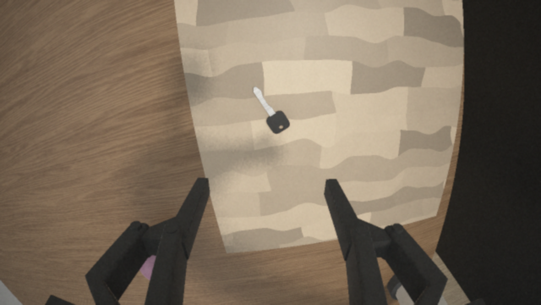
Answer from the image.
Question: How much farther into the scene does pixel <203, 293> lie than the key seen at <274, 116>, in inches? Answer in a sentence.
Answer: That's about 4.4 inches.

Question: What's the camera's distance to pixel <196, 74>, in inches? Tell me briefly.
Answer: Roughly 8.3 inches.

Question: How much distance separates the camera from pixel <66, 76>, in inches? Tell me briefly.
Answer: 7.8 inches from the camera.

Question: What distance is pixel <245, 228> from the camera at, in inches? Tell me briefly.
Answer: Maybe 11.2 inches.

